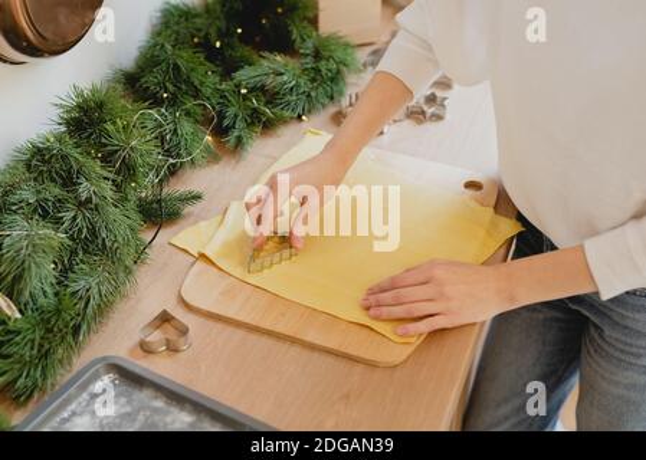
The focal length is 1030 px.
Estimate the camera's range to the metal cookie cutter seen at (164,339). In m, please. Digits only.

1.123

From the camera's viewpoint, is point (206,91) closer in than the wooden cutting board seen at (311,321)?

No

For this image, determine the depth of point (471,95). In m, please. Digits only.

1.528

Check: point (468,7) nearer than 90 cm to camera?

No

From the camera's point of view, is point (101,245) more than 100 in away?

No

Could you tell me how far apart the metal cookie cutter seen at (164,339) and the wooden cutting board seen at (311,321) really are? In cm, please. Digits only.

16.3

